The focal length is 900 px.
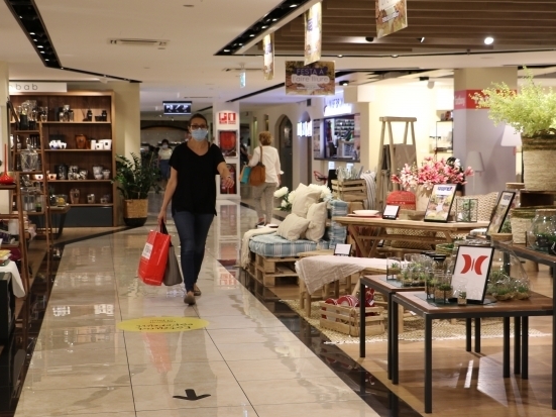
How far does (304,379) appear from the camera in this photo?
17.0 feet

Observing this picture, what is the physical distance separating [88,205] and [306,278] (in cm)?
987

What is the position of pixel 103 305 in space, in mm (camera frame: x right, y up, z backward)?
(-1506, -836, -7782)

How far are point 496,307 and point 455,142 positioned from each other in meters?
10.7

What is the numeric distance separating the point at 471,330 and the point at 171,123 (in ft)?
118

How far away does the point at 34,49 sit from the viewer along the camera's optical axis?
11.5 m

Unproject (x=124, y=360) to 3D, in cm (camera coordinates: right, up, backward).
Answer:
(-97, -96, -568)

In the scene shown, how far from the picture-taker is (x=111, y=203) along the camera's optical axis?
16470mm

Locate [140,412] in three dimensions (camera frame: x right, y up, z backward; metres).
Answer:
(-0.69, -1.02, -4.51)

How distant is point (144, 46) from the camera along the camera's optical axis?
1126 centimetres

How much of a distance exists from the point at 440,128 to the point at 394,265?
45.5 feet

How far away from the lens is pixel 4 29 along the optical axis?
947 cm

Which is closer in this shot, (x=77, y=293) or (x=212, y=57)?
(x=77, y=293)

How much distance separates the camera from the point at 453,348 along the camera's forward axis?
5994mm

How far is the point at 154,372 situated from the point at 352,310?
1636 millimetres

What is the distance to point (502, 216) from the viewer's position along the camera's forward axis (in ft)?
17.3

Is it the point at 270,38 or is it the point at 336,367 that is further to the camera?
the point at 270,38

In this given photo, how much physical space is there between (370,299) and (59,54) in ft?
23.0

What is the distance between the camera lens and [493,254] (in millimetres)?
4666

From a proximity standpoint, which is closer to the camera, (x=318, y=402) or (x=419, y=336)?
(x=318, y=402)

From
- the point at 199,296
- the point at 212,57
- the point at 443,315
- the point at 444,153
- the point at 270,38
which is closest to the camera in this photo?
the point at 443,315

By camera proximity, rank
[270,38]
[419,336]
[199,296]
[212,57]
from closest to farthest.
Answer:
[419,336]
[199,296]
[270,38]
[212,57]

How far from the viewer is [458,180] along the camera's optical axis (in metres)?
8.52
